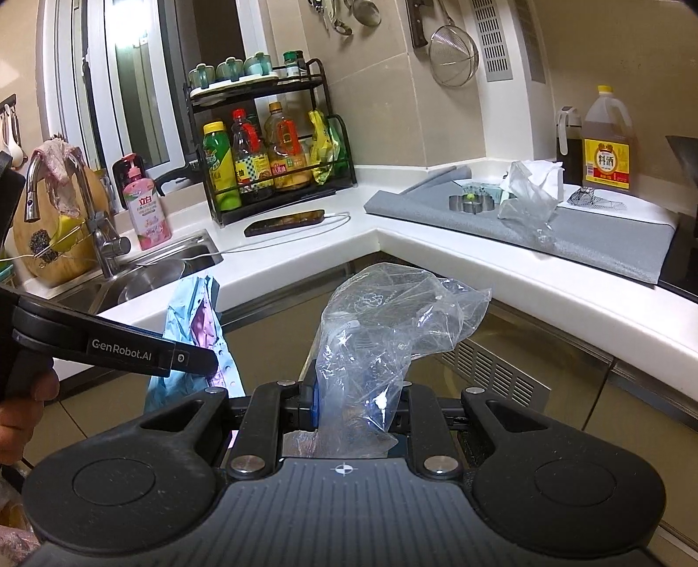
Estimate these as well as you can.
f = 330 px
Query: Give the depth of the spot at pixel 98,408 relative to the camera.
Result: 36.5 cm.
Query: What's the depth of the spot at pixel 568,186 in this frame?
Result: 54.1 cm.
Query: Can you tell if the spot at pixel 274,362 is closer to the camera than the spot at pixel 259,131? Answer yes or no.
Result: Yes.
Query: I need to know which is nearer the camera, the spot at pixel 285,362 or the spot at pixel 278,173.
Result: The spot at pixel 285,362.
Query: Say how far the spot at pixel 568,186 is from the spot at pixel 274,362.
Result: 65.9 cm.
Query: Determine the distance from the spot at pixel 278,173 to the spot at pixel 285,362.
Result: 51.6 cm.
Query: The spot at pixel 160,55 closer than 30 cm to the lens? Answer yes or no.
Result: No.
